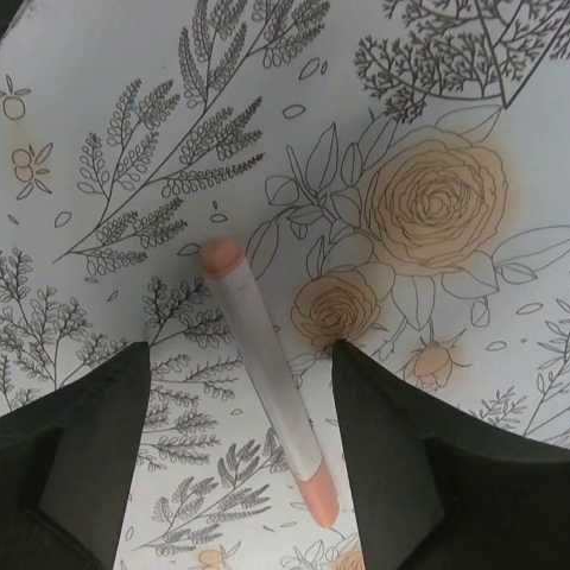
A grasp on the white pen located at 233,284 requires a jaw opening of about 0.012 meters.
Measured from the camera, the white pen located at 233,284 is 0.135 meters away.
